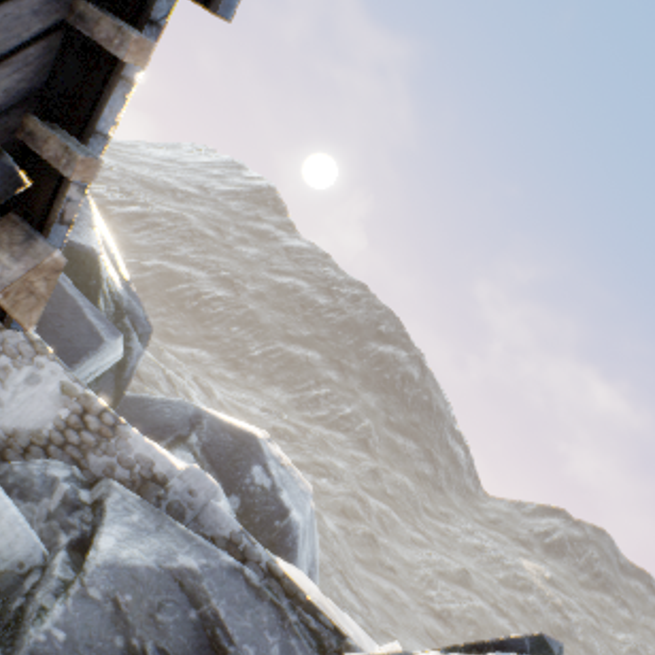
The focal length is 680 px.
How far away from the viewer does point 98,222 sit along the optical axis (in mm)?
21156

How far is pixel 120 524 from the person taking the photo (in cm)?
1105

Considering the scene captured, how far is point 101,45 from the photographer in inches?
93.3

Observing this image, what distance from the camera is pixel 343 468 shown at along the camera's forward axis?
2858 inches

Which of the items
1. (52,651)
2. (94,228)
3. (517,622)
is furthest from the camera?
(517,622)

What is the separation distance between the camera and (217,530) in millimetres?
12036

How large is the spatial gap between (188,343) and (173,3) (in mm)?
82397

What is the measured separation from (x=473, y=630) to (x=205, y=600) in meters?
52.0

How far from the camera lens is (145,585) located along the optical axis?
1033 cm

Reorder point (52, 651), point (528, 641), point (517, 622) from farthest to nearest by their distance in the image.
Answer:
point (517, 622) → point (52, 651) → point (528, 641)

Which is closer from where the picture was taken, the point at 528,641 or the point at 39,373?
the point at 528,641

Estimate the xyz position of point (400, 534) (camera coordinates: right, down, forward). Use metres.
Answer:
(7.94, 20.80, 68.90)

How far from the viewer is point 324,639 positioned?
36.1ft

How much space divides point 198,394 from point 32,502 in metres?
50.1

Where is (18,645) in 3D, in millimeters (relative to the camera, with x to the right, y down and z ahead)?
(-3790, 4033, 9671)

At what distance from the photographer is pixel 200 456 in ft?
72.6

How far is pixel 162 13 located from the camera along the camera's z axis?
228 cm

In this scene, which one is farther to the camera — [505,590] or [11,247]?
[505,590]

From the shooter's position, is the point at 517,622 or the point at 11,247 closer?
the point at 11,247

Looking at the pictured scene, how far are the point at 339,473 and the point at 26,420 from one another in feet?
189

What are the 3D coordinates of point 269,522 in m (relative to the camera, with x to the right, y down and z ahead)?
(-1.51, 5.76, 21.07)

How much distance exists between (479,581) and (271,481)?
55248 mm

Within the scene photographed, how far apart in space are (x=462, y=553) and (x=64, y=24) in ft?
263
